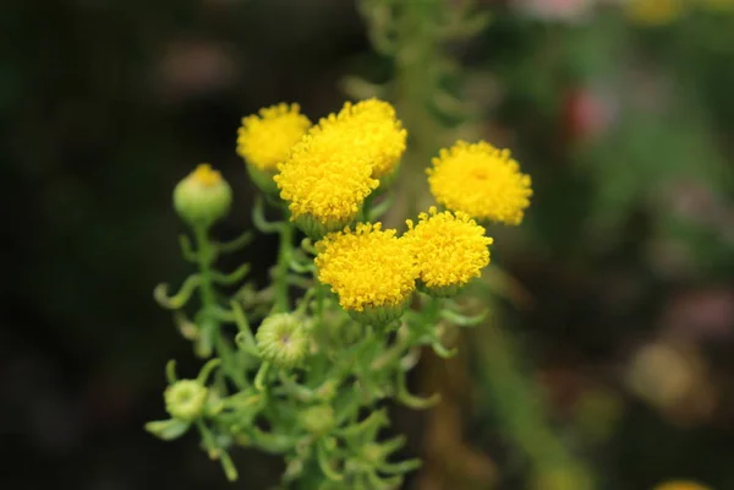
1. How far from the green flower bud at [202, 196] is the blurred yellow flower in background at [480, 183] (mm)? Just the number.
27
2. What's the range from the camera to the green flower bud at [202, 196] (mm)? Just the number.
149
